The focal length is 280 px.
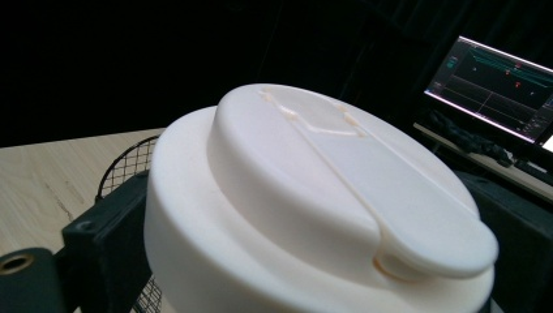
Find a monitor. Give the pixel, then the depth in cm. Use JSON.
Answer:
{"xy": [496, 84], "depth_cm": 148.2}

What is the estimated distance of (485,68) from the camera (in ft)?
4.898

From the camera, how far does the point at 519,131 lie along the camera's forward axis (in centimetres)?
145.9

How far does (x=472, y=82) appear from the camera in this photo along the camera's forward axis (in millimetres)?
1532

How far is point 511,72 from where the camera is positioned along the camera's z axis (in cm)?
144.1

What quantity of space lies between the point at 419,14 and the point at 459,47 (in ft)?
1.149

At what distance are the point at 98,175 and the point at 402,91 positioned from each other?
1.444 m

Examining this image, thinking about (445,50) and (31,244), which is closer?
(31,244)

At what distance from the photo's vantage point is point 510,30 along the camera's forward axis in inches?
60.90

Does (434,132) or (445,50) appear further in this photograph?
(445,50)

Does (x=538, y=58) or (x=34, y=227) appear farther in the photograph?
(x=538, y=58)

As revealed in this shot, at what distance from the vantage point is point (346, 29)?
1456mm

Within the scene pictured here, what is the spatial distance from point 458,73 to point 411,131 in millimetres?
391

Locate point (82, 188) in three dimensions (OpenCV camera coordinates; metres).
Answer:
(-0.302, 0.049, 0.441)

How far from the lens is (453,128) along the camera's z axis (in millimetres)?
1314

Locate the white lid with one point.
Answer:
(326, 209)

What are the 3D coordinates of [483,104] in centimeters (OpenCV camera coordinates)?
(112.8, -28.5, 152.4)

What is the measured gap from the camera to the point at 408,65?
1.450 metres

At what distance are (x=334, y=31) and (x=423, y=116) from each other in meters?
0.630
